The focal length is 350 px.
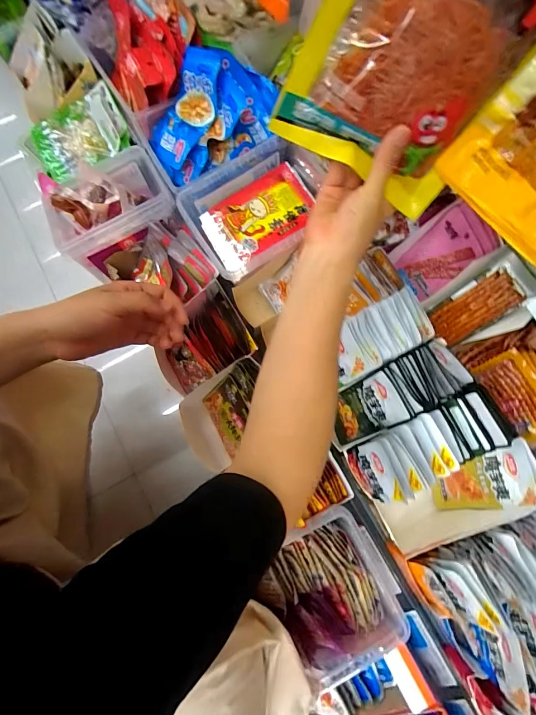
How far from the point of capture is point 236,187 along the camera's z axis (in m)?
0.529

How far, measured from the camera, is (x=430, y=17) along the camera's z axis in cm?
25.0

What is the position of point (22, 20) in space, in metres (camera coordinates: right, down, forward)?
(-0.455, -0.623, 0.650)

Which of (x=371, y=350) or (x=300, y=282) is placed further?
(x=371, y=350)

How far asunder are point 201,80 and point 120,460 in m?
0.656

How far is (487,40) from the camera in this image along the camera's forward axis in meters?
0.264

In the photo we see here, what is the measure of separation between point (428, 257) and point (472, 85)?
233mm

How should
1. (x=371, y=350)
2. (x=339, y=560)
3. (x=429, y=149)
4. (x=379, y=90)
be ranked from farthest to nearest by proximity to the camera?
(x=339, y=560), (x=371, y=350), (x=429, y=149), (x=379, y=90)

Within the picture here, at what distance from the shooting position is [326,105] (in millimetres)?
303

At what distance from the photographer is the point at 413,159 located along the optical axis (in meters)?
0.322

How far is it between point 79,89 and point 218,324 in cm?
52.7

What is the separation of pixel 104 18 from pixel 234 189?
0.351 metres

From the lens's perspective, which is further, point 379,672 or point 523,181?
point 379,672

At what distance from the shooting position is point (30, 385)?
0.487 m

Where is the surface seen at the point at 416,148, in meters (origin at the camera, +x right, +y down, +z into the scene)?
(0.133, -0.188, 0.315)

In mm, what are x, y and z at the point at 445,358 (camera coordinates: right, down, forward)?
(213, 2, 421)

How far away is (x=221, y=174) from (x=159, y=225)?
13.0 cm

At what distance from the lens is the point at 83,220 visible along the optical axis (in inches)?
23.09

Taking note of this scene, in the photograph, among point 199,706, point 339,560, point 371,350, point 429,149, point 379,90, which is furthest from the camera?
point 339,560

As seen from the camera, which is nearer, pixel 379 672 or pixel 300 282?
pixel 300 282

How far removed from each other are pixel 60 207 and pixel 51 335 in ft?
1.199

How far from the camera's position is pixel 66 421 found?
57.3cm

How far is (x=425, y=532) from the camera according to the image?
481 mm
